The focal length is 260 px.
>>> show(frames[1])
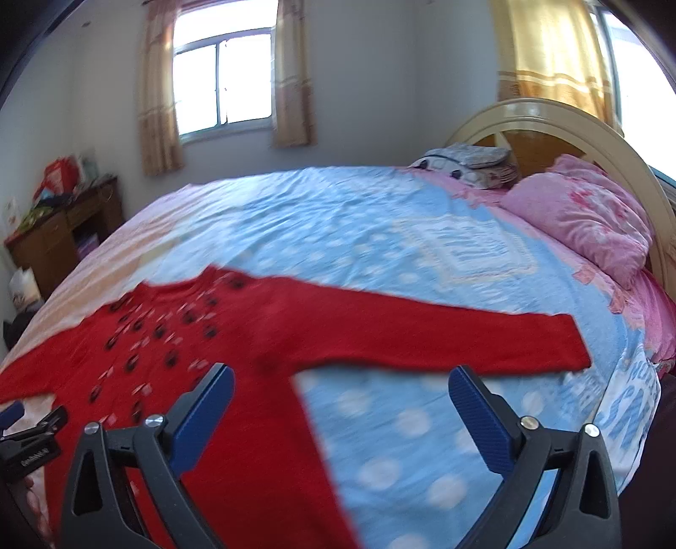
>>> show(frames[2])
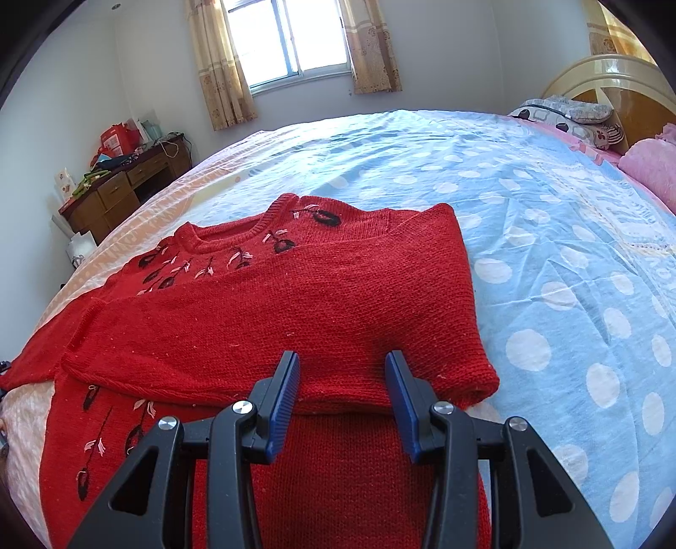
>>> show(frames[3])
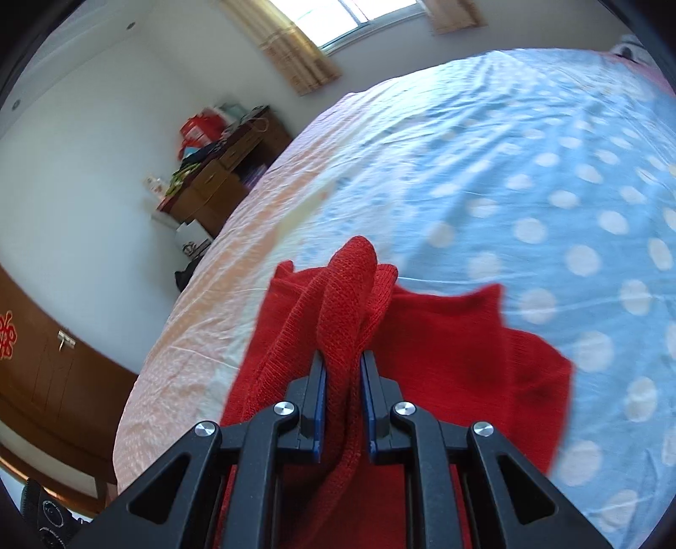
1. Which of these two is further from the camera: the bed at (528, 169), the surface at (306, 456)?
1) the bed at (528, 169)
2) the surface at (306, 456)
1) the bed at (528, 169)
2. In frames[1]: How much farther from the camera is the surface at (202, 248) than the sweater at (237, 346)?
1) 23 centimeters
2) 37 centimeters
1) 23 centimeters
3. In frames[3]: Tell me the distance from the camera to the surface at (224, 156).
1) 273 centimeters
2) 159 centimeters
2) 159 centimeters
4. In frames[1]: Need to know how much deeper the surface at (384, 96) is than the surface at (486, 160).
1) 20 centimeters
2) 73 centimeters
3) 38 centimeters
2) 73 centimeters
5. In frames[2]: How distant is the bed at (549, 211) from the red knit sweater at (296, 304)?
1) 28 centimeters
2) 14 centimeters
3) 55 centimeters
1) 28 centimeters
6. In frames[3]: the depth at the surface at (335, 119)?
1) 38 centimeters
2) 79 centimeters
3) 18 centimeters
2) 79 centimeters
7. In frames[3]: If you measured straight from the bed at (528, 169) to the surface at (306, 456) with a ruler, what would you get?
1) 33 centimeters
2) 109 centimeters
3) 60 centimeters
1) 33 centimeters
